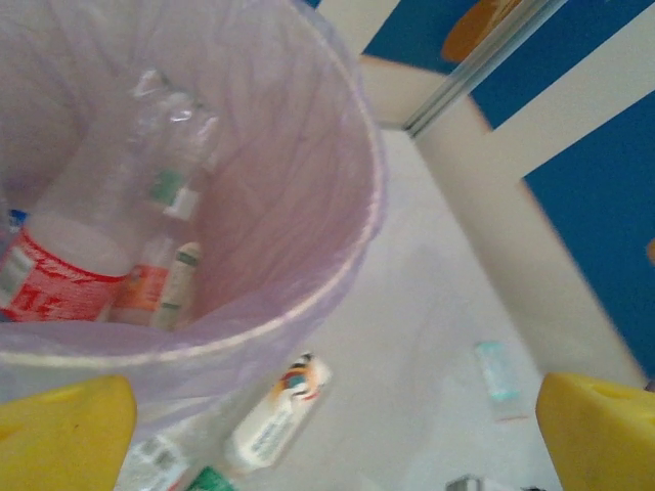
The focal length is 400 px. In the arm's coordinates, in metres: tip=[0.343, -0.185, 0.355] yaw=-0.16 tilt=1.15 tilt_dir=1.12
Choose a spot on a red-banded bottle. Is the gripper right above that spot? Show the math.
Red-banded bottle: pixel (46, 277)
Going straight down, the gripper lands: below the image
Offset right in the image ≈ -0.086 m
Offset up in the image ≈ 0.091 m
Image right, in the arm's axes = (cos(yaw), sin(yaw)) = (cos(-0.16), sin(-0.16)) = (0.987, -0.159)
Image up, in the arm's axes = (-sin(yaw), cos(yaw)) = (0.159, 0.987)
Move = offset right × image right + offset up × image up = -0.086 × (0.987, -0.159) + 0.091 × (0.159, 0.987) = (-0.070, 0.103) m
Goal = tip + move = (0.343, -0.185) + (-0.070, 0.103) = (0.273, -0.082) m
Distance to move = √((-0.070)² + 0.103²) = 0.125 m
Lined up (within 0.02 m)? 0.125 ≥ 0.02, so no
